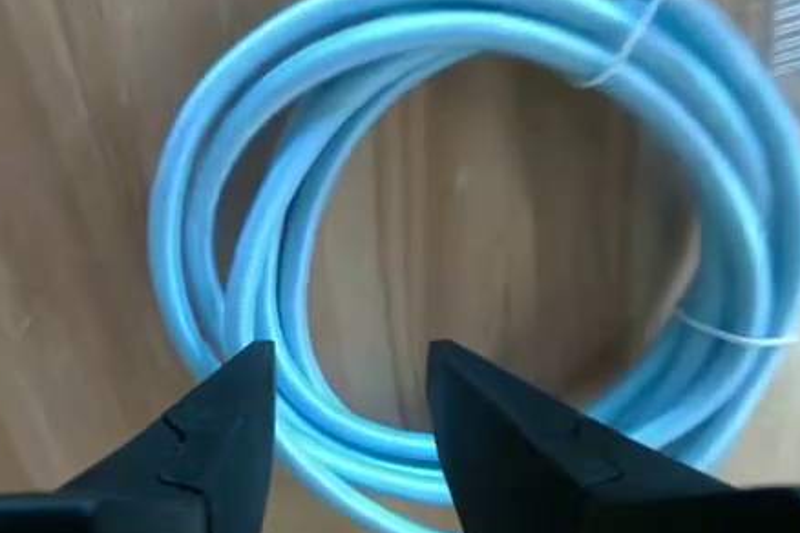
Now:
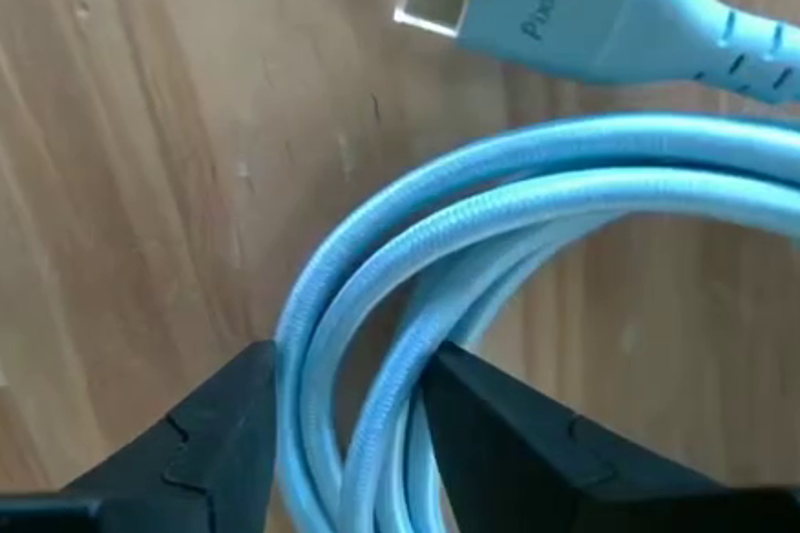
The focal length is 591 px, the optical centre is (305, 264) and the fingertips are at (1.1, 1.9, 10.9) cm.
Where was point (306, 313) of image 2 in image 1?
[189, 146]
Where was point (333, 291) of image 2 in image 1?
[215, 122]
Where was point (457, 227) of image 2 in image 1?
[327, 59]
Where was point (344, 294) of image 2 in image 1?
[226, 127]
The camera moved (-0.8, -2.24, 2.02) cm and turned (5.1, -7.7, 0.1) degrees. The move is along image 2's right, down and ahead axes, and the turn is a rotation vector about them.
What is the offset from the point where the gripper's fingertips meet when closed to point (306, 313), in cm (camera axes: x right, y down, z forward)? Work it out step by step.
In image 1: (189, 146)
Lens distortion: small
Corrected for the turn = (189, 146) rotated by (-5.1, 7.7, -0.1) degrees = (271, 202)
Parallax in y = 202 - 313 = -111 px
Pixels from centre = 202 - 264 = -62 px
Depth = (focal length × move down - pixels from centre × move ahead) / parallax = (591 × (-2.24) - (-62) × 2.02) / (-111) = (-1323.84 - (-125.24)) / (-111) = -1198.6 / (-111) = 10.8 cm
Right of the camera = (x - centre x) × depth / focal length = (306 - 305) × 10.8 / 591 = 0.0 cm
Down from the camera = (y - centre y) × depth / focal length = (313 - 264) × 10.8 / 591 = 0.9 cm
Offset = (right, down, depth) - fingertips = (0.0, 0.9, 10.8) - (1.1, 1.9, 10.9) = (-1.1, -1.0, -0.1) cm
Would the fingertips close on that exact spot? yes
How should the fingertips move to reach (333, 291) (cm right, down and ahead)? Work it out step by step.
In image 1: (215, 122)
Lens distortion: small
Corrected for the turn = (215, 122) rotated by (-5.1, 7.7, -0.1) degrees = (296, 178)
Parallax in y = 178 - 291 = -113 px
Pixels from centre = 178 - 264 = -86 px
Depth = (focal length × move down - pixels from centre × move ahead) / parallax = (591 × (-2.24) - (-86) × 2.02) / (-113) = (-1323.84 - (-173.72)) / (-113) = -1150.12 / (-113) = 10.2 cm
Right of the camera = (x - centre x) × depth / focal length = (333 - 305) × 10.2 / 591 = 0.5 cm
Down from the camera = (y - centre y) × depth / focal length = (291 - 264) × 10.2 / 591 = 0.5 cm
Offset = (right, down, depth) - fingertips = (0.5, 0.5, 10.2) - (1.1, 1.9, 10.9) = (-0.6, -1.4, -0.7) cm
Would the fingertips close on that exact spot? maybe
